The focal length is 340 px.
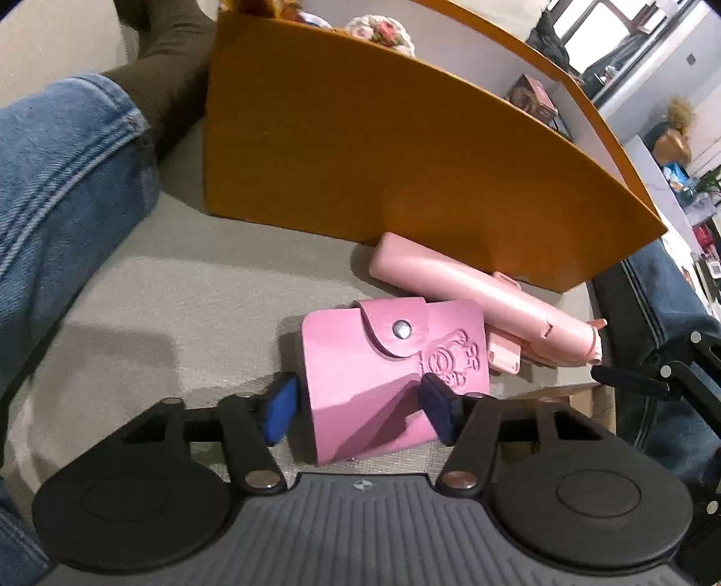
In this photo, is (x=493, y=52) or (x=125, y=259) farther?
(x=493, y=52)

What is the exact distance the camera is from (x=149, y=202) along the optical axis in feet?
0.528

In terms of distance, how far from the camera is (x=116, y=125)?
11.5 centimetres

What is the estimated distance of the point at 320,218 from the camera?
184mm

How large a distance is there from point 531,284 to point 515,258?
0.051 metres

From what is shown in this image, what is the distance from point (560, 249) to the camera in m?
0.202

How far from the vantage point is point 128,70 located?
14.0cm

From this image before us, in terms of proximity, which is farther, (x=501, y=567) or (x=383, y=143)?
(x=383, y=143)

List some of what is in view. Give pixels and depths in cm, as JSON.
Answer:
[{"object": "orange box", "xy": [382, 158], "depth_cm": 14.2}, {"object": "pink snap wallet", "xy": [387, 361], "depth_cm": 15.9}, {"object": "pale pink tube-shaped case", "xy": [477, 293], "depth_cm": 18.4}]

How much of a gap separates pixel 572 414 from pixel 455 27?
0.329m

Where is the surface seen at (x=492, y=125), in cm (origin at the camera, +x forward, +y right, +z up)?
(12.0, 5.5, 7.4)

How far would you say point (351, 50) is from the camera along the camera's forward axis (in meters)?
0.092

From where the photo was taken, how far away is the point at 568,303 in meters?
0.269

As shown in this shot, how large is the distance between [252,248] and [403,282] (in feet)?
0.287

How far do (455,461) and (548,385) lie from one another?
0.660 feet

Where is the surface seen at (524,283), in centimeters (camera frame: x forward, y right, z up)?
(24.9, 13.1, 1.5)

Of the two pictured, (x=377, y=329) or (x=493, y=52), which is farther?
(x=493, y=52)

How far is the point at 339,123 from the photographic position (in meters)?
0.124
